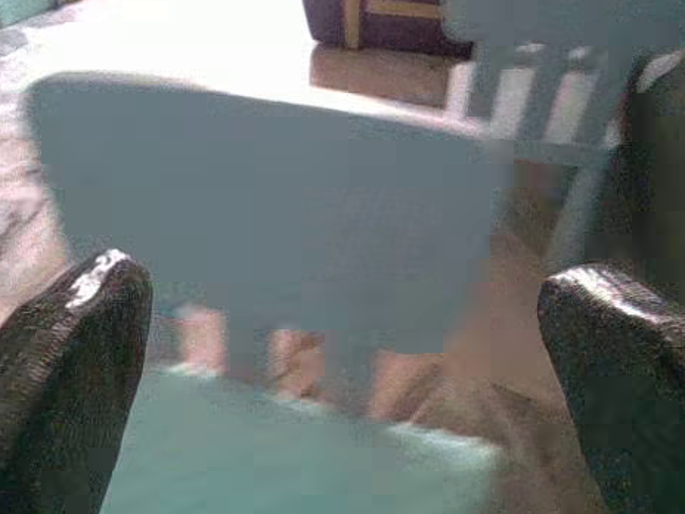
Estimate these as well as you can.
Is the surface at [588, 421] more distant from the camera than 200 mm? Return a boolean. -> False
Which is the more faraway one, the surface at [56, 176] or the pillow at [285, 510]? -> The surface at [56, 176] is further away.
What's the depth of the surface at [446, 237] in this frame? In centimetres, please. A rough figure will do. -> Estimated at 43 cm.
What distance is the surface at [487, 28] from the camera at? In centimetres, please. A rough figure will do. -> Roughly 94 cm from the viewpoint.
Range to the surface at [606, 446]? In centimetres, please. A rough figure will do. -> About 9 cm from the camera.
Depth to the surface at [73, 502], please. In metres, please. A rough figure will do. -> Approximately 0.07 m.
